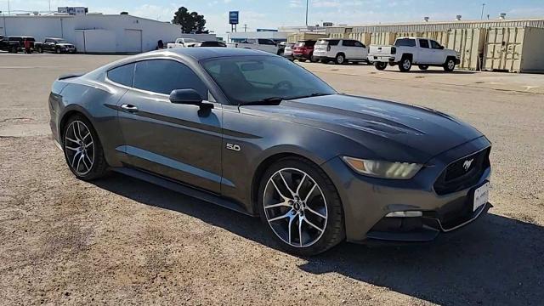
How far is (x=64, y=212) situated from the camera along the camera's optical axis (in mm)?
4410

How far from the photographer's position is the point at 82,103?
5.13m

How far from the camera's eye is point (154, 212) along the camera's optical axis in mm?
4477

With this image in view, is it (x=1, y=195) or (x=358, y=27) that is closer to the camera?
(x=1, y=195)

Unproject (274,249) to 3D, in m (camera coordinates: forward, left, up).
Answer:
(3.76, -0.02, -0.74)

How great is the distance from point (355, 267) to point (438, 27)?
4347 centimetres

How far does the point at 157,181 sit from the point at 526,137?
253 inches

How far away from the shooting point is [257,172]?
12.4 ft

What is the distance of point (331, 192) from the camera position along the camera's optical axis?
336cm

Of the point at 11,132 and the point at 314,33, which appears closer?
the point at 11,132

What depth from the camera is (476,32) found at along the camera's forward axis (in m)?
30.1

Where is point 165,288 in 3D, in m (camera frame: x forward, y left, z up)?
(3.15, 0.68, -0.87)

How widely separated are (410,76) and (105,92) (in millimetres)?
21713

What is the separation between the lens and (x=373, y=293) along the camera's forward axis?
123 inches

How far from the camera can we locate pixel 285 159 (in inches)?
141

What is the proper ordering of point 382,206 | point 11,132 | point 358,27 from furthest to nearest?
point 358,27
point 11,132
point 382,206

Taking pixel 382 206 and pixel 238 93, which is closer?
pixel 382 206

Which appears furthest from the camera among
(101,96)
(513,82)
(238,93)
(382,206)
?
(513,82)

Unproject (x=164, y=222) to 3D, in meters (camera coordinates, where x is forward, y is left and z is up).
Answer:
(4.25, 0.93, -0.60)

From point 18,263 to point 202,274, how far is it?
1.31 m

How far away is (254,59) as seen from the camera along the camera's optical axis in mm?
4793

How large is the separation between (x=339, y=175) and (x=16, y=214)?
2.94m

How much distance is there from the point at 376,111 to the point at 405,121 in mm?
319
